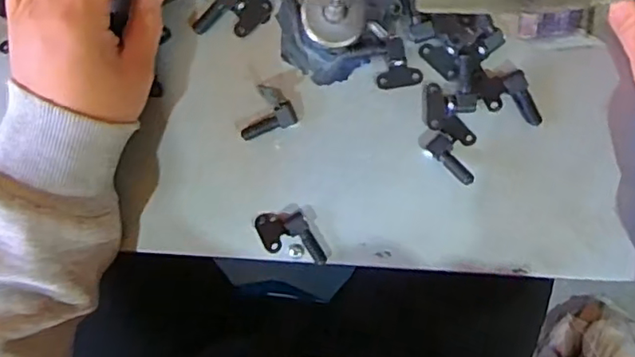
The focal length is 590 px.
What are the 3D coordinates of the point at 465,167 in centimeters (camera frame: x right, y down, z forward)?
(9.1, -0.7, 35.9)

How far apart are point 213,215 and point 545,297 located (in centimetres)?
37.6

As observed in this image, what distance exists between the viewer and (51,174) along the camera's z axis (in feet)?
1.03

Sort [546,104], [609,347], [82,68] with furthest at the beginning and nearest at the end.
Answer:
[609,347], [546,104], [82,68]

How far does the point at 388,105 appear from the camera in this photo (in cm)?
37.0

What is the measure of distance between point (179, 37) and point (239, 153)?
82mm

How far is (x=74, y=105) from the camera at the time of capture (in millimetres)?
308

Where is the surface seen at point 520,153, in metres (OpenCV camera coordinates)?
(0.128, -0.016, 0.368)

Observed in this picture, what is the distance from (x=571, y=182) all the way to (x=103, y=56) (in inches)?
11.37

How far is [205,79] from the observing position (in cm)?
37.0

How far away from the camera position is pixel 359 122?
1.220 feet

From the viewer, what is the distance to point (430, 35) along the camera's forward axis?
0.36 metres

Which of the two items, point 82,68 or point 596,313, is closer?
point 82,68

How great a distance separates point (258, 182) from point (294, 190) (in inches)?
0.92

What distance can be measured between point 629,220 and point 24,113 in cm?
37.1

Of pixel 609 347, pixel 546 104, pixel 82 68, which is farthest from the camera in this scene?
pixel 609 347

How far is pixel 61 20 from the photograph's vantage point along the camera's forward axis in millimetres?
297

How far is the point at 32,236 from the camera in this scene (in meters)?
0.31

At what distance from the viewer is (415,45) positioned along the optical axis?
0.37 metres

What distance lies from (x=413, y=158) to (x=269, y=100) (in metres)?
0.10

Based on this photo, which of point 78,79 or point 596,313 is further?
point 596,313

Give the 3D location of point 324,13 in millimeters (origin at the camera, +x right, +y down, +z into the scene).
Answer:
(4, -99, 350)

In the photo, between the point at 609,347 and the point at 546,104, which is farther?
the point at 609,347
